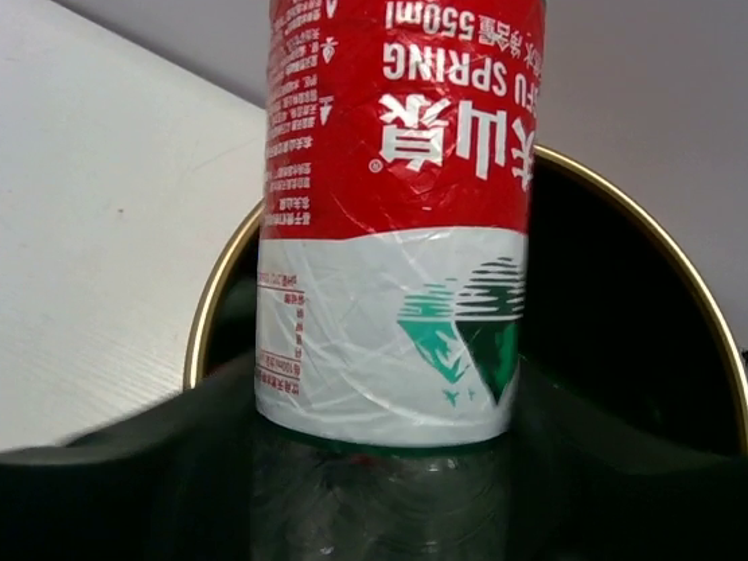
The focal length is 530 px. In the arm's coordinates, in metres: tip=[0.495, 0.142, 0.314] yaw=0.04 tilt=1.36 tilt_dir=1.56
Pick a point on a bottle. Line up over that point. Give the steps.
Bottle: at (398, 201)
Where the gripper would land: (388, 347)
Gap right in the image: about -0.011 m
Gap up in the image: about 0.004 m
Image right, in the arm's axes = (cos(yaw), sin(yaw)) = (cos(0.04), sin(0.04)) = (0.999, 0.040)
Image up, in the arm's axes = (-sin(yaw), cos(yaw)) = (-0.040, 0.999)
Move = gap right * image right + gap up * image up = -0.011 * (0.999, 0.040) + 0.004 * (-0.040, 0.999) = (-0.011, 0.004) m
Goal = tip + move = (0.495, 0.142) + (-0.011, 0.004) = (0.484, 0.146) m
Length of the move = sqrt((-0.011)^2 + 0.004^2) = 0.012 m
Lined up to begin with (within 0.02 m)? 0.012 < 0.02, so yes
